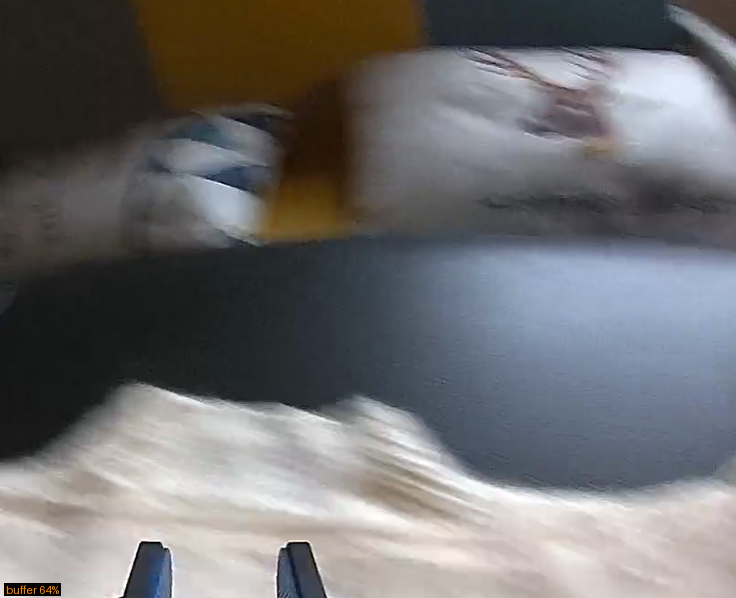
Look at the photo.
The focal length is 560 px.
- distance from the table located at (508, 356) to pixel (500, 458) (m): 0.051
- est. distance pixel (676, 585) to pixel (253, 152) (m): 0.642
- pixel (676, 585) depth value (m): 0.157
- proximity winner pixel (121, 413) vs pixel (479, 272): pixel (121, 413)
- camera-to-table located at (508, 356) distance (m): 0.239
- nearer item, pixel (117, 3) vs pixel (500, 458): pixel (500, 458)
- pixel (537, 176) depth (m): 0.538
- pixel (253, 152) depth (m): 0.679
